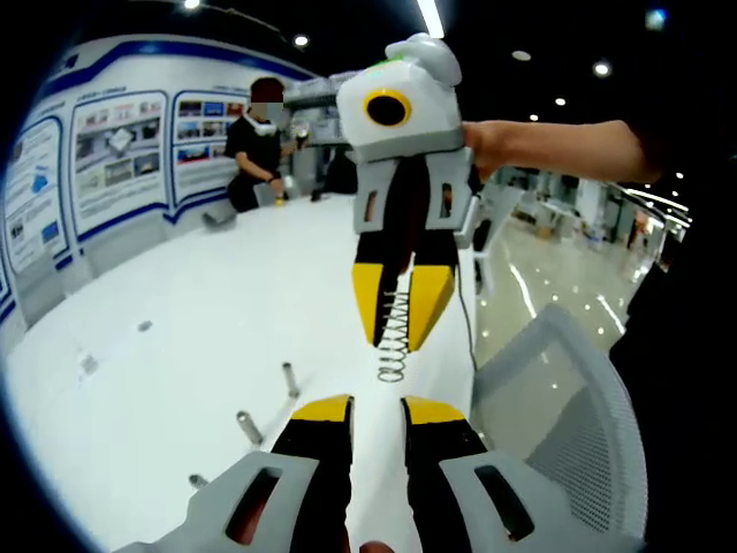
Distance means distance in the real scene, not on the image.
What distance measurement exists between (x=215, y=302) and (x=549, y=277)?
3460 mm

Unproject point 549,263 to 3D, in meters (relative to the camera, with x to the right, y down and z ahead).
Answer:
(2.732, -0.291, 3.044)

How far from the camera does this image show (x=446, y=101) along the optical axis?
11.0 centimetres

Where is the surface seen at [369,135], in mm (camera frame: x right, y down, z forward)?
(-2, -93, 135)

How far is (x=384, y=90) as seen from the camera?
0.102 meters

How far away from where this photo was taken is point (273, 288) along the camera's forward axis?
514 mm

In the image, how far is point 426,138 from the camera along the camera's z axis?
13.1 centimetres

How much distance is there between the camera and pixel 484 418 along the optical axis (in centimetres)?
27.6

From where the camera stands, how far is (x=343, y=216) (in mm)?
1150

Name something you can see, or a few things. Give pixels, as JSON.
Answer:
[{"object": "spring", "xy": [394, 334]}]

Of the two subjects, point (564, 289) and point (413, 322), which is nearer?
point (413, 322)

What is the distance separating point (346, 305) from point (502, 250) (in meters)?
3.511

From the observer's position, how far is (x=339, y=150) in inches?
92.79

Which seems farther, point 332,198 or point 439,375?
point 332,198

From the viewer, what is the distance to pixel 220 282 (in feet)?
1.699

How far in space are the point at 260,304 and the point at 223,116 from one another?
7.952 ft

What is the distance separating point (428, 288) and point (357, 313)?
0.343 metres

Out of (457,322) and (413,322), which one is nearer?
(413,322)
